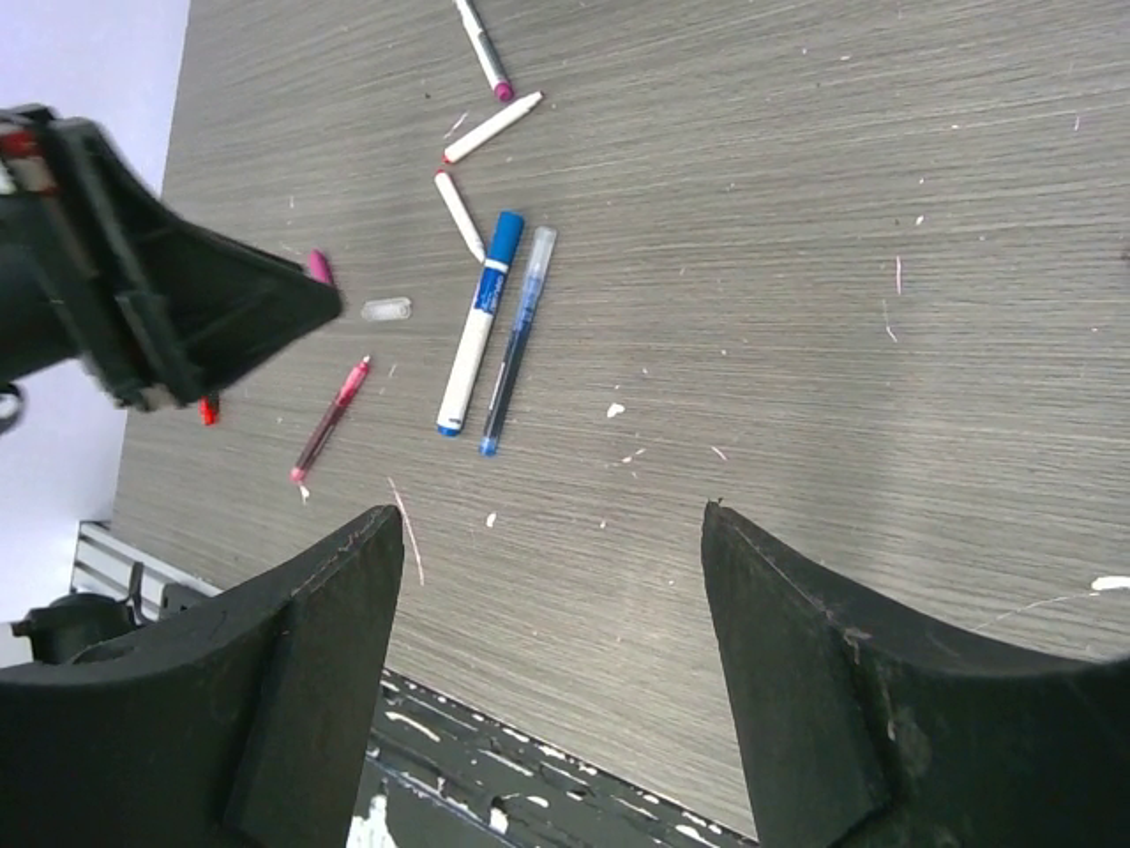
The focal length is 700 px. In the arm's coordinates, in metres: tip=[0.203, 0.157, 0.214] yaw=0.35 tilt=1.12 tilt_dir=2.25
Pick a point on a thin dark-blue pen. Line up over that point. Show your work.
Thin dark-blue pen: at (548, 237)
Going straight down, the gripper lands at: (807, 524)
Gap right in the image: about -0.139 m
Gap up in the image: about 0.171 m
Image right, in the arm's axes = (cos(yaw), sin(yaw)) = (cos(0.35), sin(0.35)) = (0.939, 0.343)
Image up, in the arm's axes = (-sin(yaw), cos(yaw)) = (-0.343, 0.939)
Move = gap right * image right + gap up * image up = -0.139 * (0.939, 0.343) + 0.171 * (-0.343, 0.939) = (-0.189, 0.113) m
Goal = tip + move = (0.203, 0.157) + (-0.189, 0.113) = (0.014, 0.270) m
Length of the move = sqrt((-0.189)^2 + 0.113^2) = 0.220 m
Lined up before the move (within 0.02 m)? 0.220 >= 0.02, so no
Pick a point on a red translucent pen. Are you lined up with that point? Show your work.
Red translucent pen: at (346, 393)
Going straight down, the gripper lands at: (807, 524)
Gap right in the image: about -0.323 m
Gap up in the image: about 0.099 m
Image right, in the arm's axes = (cos(yaw), sin(yaw)) = (cos(0.35), sin(0.35)) = (0.939, 0.343)
Image up, in the arm's axes = (-sin(yaw), cos(yaw)) = (-0.343, 0.939)
Move = gap right * image right + gap up * image up = -0.323 * (0.939, 0.343) + 0.099 * (-0.343, 0.939) = (-0.337, -0.018) m
Goal = tip + move = (0.203, 0.157) + (-0.337, -0.018) = (-0.134, 0.139) m
Length of the move = sqrt((-0.337)^2 + (-0.018)^2) = 0.337 m
Lined up (within 0.02 m)? 0.337 >= 0.02, so no
